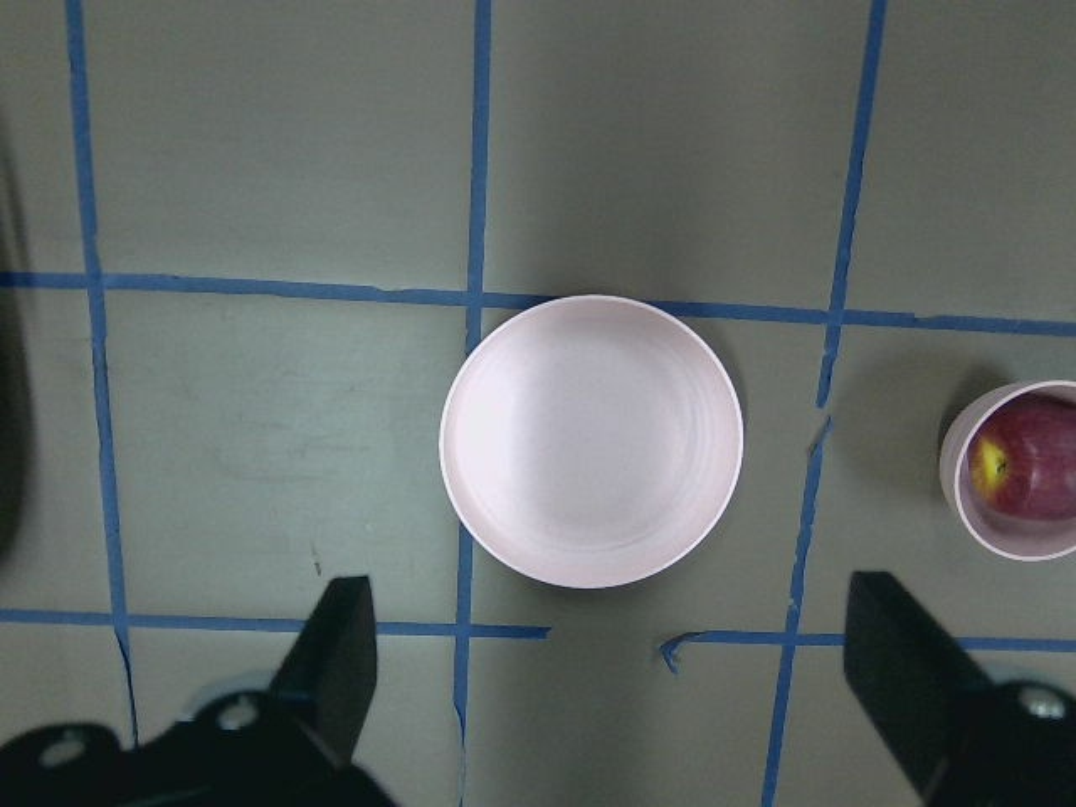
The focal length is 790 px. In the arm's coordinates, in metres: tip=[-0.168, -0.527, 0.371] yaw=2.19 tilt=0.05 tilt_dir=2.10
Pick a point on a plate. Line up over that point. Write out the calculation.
Plate: at (592, 421)
Where the gripper would land: (554, 344)
Error right in the image ≈ 0.025 m
Error up in the image ≈ -0.053 m
Image right, in the arm's axes = (cos(yaw), sin(yaw)) = (cos(2.19), sin(2.19)) = (-0.580, 0.814)
Image up, in the arm's axes = (-sin(yaw), cos(yaw)) = (-0.814, -0.580)
Move = error right × image right + error up × image up = 0.025 × (-0.580, 0.814) + (-0.053) × (-0.814, -0.580) = (0.029, 0.051) m
Target = tip + move = (-0.168, -0.527) + (0.029, 0.051) = (-0.139, -0.476) m
Length of the move = √(0.029² + 0.051²) = 0.059 m
Lined up to begin with (within 0.02 m)? 0.059 ≥ 0.02, so no
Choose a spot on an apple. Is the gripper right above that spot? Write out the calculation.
Apple: at (1021, 453)
Where the gripper would land: (554, 344)
Error right in the image ≈ 0.291 m
Error up in the image ≈ -0.070 m
Image right, in the arm's axes = (cos(yaw), sin(yaw)) = (cos(2.19), sin(2.19)) = (-0.580, 0.814)
Image up, in the arm's axes = (-sin(yaw), cos(yaw)) = (-0.814, -0.580)
Move = error right × image right + error up × image up = 0.291 × (-0.580, 0.814) + (-0.070) × (-0.814, -0.580) = (-0.112, 0.277) m
Target = tip + move = (-0.168, -0.527) + (-0.112, 0.277) = (-0.280, -0.250) m
Length of the move = √((-0.112)² + 0.277²) = 0.299 m
Lined up (within 0.02 m)? 0.299 ≥ 0.02, so no
